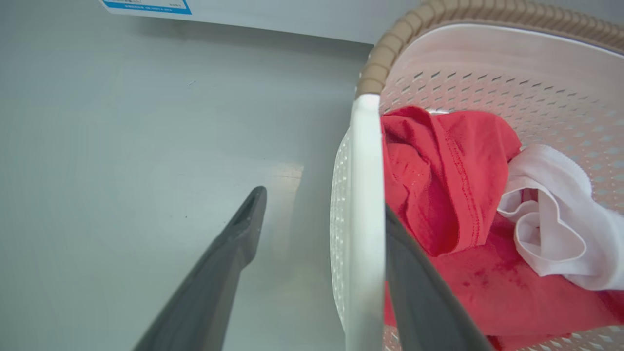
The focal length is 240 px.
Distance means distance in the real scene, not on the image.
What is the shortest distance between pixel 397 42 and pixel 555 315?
221mm

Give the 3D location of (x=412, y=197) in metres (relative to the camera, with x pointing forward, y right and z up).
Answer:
(0.168, 0.071, -0.007)

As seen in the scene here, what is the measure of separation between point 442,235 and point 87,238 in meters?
0.300

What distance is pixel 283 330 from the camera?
0.740ft

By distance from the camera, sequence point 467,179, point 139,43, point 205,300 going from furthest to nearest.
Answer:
point 139,43 > point 467,179 > point 205,300

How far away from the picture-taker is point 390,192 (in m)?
0.160

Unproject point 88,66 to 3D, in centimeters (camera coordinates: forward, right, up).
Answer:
(22.2, -22.2, 12.1)

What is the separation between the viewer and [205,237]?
223 mm

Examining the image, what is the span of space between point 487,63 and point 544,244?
0.474 ft

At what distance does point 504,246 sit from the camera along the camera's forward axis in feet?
0.622

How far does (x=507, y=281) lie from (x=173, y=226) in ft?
0.937

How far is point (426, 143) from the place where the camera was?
0.174m

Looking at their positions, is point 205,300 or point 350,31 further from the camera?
point 350,31

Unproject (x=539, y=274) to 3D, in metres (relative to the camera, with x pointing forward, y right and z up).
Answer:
(0.176, 0.175, -0.067)

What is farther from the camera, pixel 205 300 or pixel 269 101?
pixel 269 101

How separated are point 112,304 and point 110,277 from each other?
0.079 feet

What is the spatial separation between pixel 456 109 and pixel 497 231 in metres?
0.109

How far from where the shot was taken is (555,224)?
0.566 feet

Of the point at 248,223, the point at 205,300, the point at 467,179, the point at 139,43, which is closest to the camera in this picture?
the point at 205,300

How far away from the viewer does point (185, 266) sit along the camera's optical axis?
215 mm

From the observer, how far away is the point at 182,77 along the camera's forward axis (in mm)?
241

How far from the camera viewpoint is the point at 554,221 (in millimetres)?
173

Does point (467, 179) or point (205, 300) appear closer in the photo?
point (205, 300)
